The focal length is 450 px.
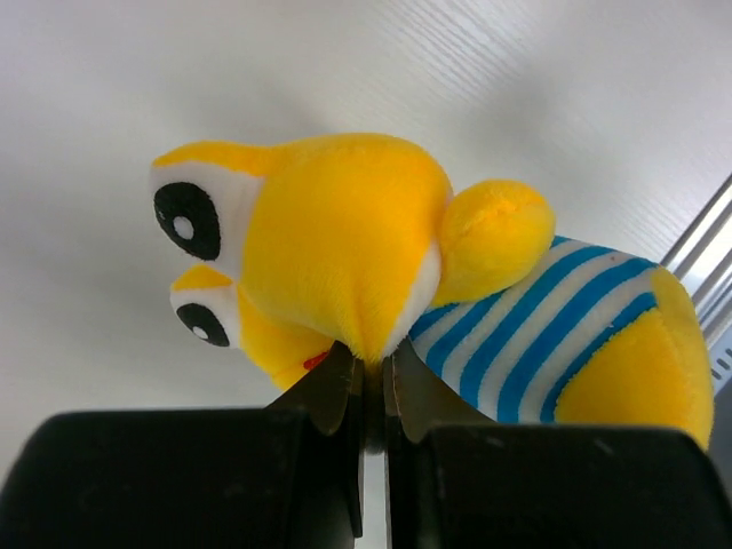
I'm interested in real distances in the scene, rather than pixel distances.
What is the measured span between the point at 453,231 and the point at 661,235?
0.31 meters

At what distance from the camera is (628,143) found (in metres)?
0.32

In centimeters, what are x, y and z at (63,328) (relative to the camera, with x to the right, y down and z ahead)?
(-20.0, 3.5, 28.6)

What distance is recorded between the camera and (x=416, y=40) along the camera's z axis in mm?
275

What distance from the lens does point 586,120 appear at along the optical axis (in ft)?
1.01

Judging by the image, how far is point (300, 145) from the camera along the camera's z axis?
12.1 centimetres

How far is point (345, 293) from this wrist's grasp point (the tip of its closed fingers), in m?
0.04

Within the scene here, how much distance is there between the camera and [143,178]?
0.27 m

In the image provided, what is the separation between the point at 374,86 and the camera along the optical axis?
27.9 cm

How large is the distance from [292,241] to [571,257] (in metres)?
0.08

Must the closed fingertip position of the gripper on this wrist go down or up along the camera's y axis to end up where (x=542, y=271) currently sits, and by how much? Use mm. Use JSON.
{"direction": "up", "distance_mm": 20}

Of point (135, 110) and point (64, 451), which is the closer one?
point (64, 451)

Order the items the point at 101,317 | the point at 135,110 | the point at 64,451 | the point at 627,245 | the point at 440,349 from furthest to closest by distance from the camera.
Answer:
the point at 627,245 → the point at 101,317 → the point at 135,110 → the point at 440,349 → the point at 64,451

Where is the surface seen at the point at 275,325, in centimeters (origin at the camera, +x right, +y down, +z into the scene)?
(-3.0, 1.6, 14.0)

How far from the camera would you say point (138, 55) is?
25.2 cm

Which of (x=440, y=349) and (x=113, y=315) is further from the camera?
(x=113, y=315)

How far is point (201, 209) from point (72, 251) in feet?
0.67

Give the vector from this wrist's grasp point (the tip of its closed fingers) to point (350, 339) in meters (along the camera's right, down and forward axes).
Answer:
(-0.006, -0.004, -0.040)

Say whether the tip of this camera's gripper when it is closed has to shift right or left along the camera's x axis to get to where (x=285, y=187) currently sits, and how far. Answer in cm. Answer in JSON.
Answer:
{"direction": "left", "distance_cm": 2.3}

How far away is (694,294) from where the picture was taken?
36.2 centimetres

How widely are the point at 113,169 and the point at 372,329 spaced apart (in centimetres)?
23.5

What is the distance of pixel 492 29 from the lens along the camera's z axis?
0.921 ft

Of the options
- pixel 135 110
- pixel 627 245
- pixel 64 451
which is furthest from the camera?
pixel 627 245

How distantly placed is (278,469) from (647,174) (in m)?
0.37

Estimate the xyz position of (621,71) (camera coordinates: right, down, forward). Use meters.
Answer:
(0.171, -0.140, 0.303)

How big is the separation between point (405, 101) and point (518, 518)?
0.28 meters

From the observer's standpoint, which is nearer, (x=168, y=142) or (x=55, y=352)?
(x=168, y=142)
